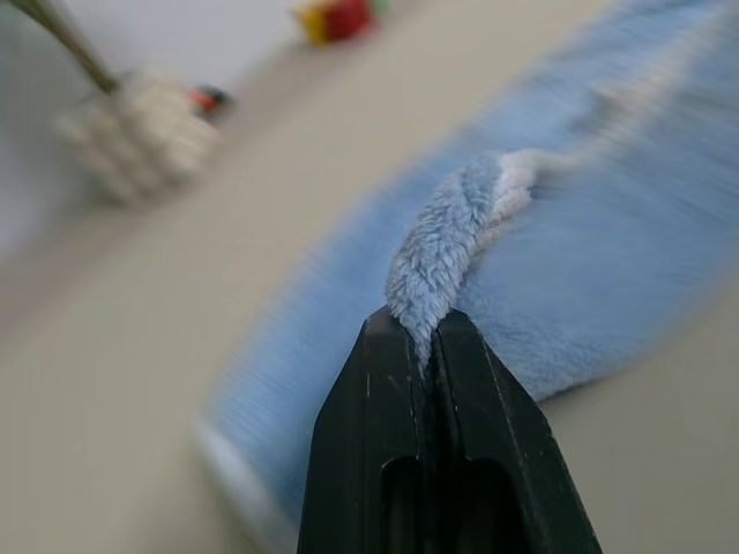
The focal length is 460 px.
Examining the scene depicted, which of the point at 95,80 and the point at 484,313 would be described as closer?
the point at 484,313

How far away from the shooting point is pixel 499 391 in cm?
6.7

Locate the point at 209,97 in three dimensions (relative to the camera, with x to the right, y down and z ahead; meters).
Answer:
(-0.186, -0.213, 0.527)

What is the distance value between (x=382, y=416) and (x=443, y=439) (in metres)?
0.010

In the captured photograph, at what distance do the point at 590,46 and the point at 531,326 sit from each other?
0.243 meters

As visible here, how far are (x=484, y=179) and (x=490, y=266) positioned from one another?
2.0 cm

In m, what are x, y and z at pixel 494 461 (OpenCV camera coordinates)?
(0.016, 0.024, 0.058)

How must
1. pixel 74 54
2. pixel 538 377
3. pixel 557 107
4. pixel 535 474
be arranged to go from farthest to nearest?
pixel 74 54 > pixel 557 107 > pixel 538 377 > pixel 535 474

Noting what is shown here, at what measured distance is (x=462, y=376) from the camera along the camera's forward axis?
6.9 cm

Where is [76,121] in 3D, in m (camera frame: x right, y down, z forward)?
(-0.247, -0.133, 0.379)

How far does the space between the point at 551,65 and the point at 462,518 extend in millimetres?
276

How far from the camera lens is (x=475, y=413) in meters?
0.063

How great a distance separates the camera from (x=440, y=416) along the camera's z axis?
6.8 cm

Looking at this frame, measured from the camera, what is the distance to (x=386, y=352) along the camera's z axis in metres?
0.073

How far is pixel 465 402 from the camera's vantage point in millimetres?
65

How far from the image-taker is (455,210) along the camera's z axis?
0.095m

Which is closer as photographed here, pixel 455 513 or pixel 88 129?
pixel 455 513

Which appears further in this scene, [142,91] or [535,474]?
[142,91]

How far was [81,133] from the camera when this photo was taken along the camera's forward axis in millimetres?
378

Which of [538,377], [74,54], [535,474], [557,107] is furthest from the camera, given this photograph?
[74,54]

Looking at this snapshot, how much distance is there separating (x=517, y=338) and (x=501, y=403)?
35mm

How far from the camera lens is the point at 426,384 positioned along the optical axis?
74 millimetres

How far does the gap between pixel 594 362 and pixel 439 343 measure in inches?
1.68
